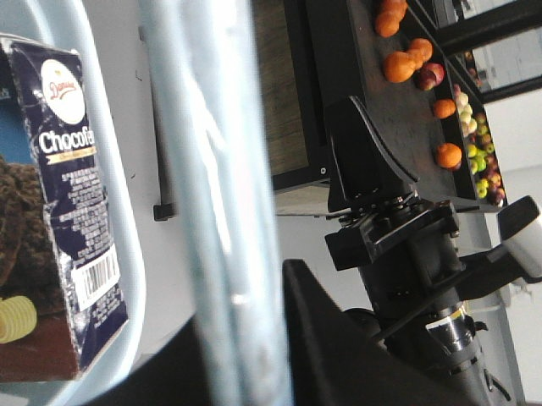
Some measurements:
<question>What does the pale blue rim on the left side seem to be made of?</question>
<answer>It seems to be made of smooth plastic.</answer>
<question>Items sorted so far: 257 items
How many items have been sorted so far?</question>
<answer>So far, 257 items have been sorted.</answer>
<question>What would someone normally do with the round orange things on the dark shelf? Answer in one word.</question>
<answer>Eat</answer>
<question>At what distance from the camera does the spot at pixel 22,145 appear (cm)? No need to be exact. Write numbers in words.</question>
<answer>thirteen centimetres</answer>
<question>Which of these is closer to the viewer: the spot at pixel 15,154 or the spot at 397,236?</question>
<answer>the spot at pixel 15,154</answer>
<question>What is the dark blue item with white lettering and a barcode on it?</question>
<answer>A Chocofa snack box</answer>
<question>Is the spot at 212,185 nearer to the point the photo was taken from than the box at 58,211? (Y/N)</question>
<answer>Y</answer>
